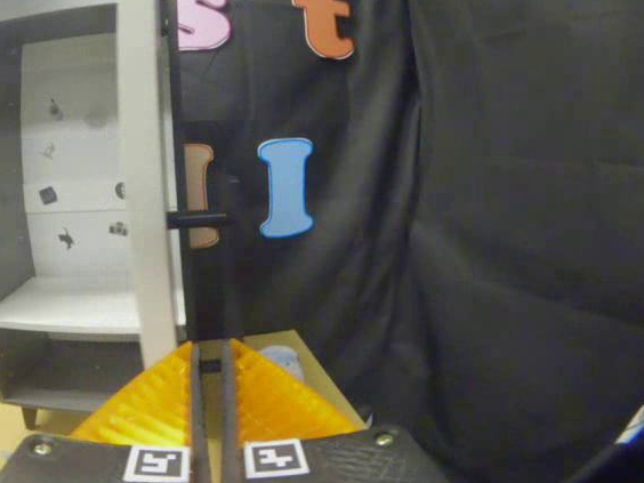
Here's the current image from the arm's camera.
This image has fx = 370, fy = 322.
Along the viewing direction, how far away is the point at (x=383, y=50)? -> Looking through the camera, the point at (x=383, y=50) is about 19 in away.
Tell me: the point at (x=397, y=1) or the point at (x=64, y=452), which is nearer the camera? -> Weighing the point at (x=397, y=1) against the point at (x=64, y=452) for camera distance, the nearer is the point at (x=64, y=452).
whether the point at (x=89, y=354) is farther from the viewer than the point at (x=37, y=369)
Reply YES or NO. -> YES
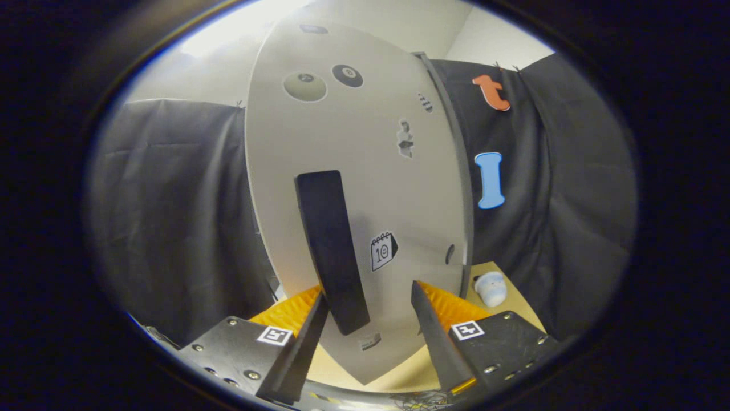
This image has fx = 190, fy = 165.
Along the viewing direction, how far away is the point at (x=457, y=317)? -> Looking through the camera, the point at (x=457, y=317) is about 3 in away.
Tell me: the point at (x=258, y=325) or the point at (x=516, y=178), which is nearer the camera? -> Weighing the point at (x=258, y=325) against the point at (x=516, y=178) for camera distance, the nearer is the point at (x=258, y=325).
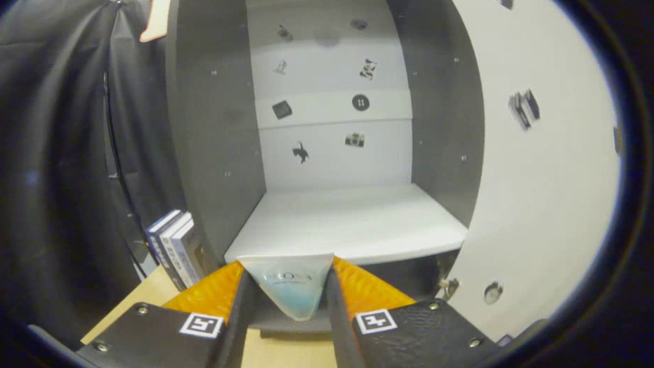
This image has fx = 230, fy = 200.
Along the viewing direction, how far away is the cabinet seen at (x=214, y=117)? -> Looking through the camera, the cabinet seen at (x=214, y=117) is about 5 in away.
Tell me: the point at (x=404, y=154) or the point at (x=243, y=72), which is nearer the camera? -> Weighing the point at (x=404, y=154) against the point at (x=243, y=72) for camera distance, the nearer is the point at (x=243, y=72).
